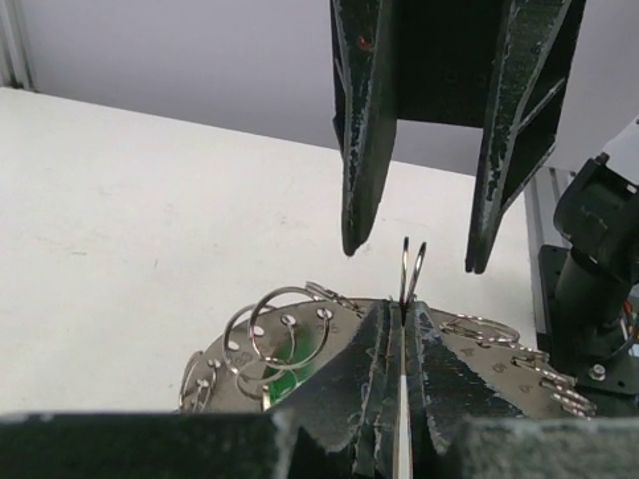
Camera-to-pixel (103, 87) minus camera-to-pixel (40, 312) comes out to 13.9 inches.
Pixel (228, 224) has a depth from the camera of 23.7 inches.
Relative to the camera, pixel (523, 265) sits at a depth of 22.5 inches.
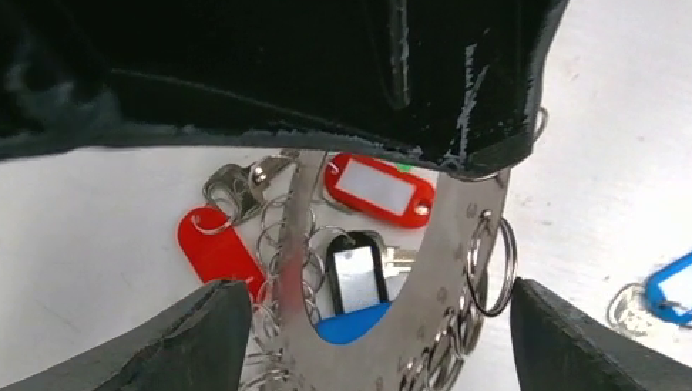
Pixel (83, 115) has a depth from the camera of 3.0 inches.
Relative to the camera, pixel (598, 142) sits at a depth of 10.1 inches.
